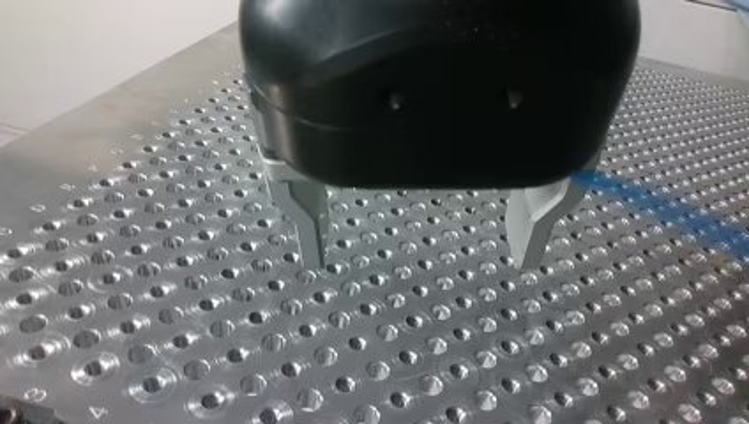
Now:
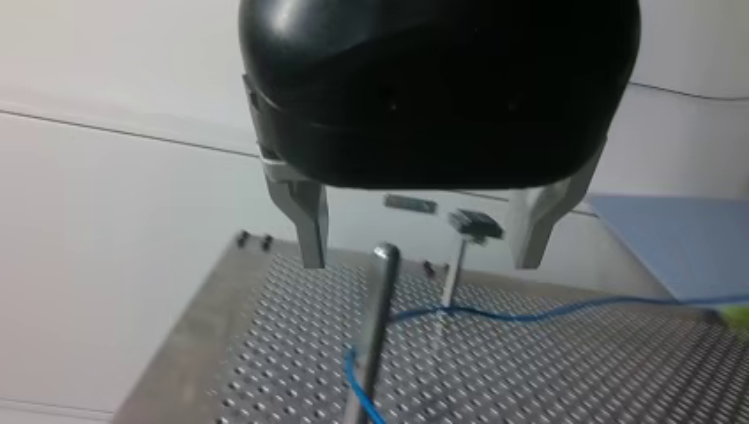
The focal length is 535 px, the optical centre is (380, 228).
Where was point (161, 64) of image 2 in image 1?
out of view
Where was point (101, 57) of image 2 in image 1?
out of view
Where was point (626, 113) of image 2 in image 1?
out of view
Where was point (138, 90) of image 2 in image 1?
out of view
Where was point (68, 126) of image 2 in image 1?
out of view
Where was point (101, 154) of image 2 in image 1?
out of view
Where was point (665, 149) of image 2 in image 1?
out of view
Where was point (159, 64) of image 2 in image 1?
out of view
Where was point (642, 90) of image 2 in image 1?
out of view
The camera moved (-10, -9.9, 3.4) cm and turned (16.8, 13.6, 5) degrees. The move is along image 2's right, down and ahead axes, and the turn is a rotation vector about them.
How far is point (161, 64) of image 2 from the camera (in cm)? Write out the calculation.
Match in image 1: out of view, so can't triangulate
Estimated depth ≈ 111.6 cm
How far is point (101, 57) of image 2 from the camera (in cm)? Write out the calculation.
Match in image 1: out of view, so can't triangulate
Estimated depth ≈ 110.4 cm
